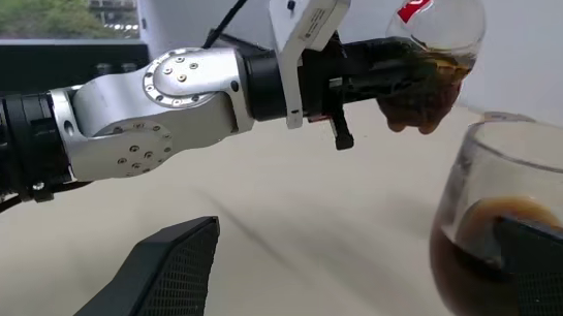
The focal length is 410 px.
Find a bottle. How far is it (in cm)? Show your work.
Location: (437, 27)
Endpoints: (389, 29), (481, 43)
Span in the image = √((481 − 389)² + (43 − 29)²) = 93 px
Actual span ≈ 6.4 cm
Depth = focal length × actual span ÷ span in the image = 410 × 6.4 ÷ 93 = 28.2 cm
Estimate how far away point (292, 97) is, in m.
0.261
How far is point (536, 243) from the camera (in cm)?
8.6
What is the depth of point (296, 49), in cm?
23.2
